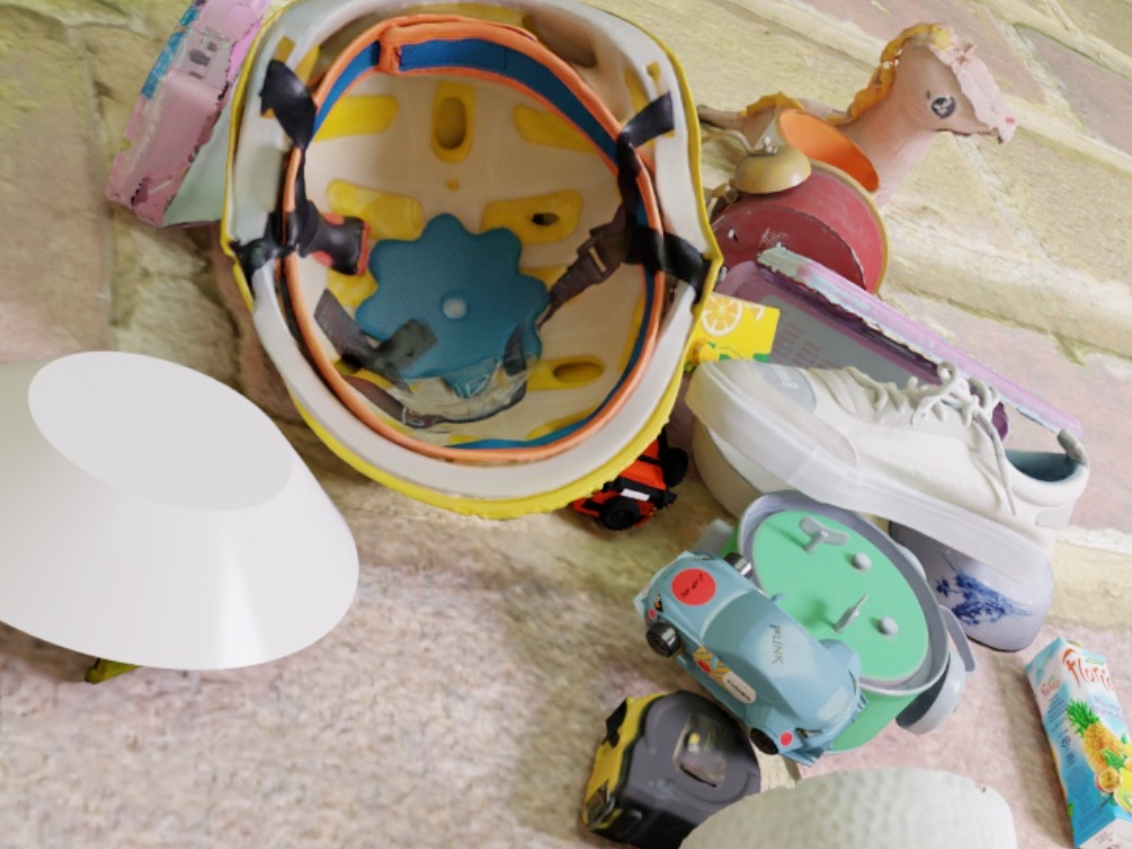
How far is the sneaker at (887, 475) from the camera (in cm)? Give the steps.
Edge pixels: (693, 373), (1076, 506)
True span across the view ~ 21.1 cm
Span in the image = sqrt((1076 - 693)**2 + (506 - 373)**2) = 405 px
Focal length ~ 1440 px
Distance from the camera = focal length * true span / span in the image = 1440 * 21.1 / 405 = 75.0 cm
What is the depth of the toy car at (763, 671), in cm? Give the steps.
Edge pixels: (650, 581), (844, 731)
True span across the view ~ 10.5 cm
Span in the image = sqrt((844 - 650)**2 + (731 - 581)**2) = 245 px
Distance from the camera = focal length * true span / span in the image = 1440 * 10.5 / 245 = 61.7 cm
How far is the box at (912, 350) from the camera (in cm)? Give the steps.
Edge pixels: (756, 257), (1074, 438)
True span across the view ~ 21.4 cm
Span in the image = sqrt((1074 - 756)**2 + (438 - 257)**2) = 366 px
Distance from the camera = focal length * true span / span in the image = 1440 * 21.4 / 366 = 84.2 cm
